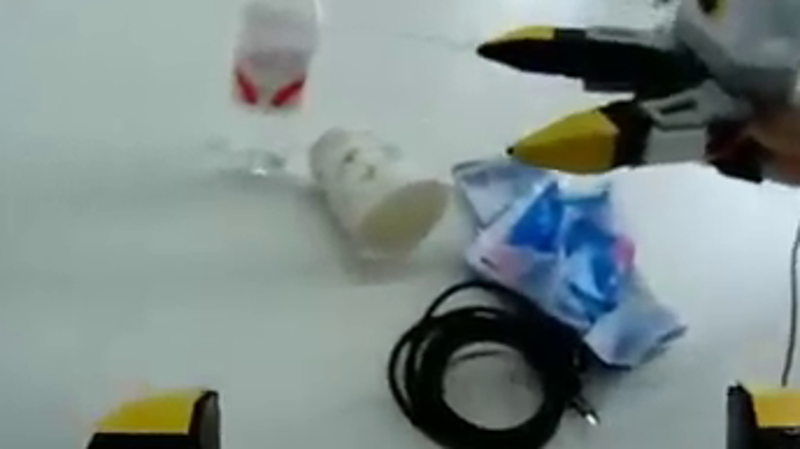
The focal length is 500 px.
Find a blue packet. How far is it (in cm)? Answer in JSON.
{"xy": [561, 252], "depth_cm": 32.0}
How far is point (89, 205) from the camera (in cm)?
26.4
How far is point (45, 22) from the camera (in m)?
0.368
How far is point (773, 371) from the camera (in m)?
0.389
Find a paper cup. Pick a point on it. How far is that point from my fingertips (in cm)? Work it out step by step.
Where the fingertips would meet: at (445, 376), depth ≈ 12.4 cm
Paper cup: at (375, 194), depth ≈ 29.3 cm
Ahead = object depth - fingertip depth = 29.3 - 12.4 = 16.9 cm
Right of the fingertips ≈ -4.5 cm
Down from the fingertips ≈ -4.6 cm
Total distance = sqrt(ahead^2 + right^2 + down^2) = sqrt(16.9^2 + (-4.5)^2 + (-4.6)^2) = 18.1 cm
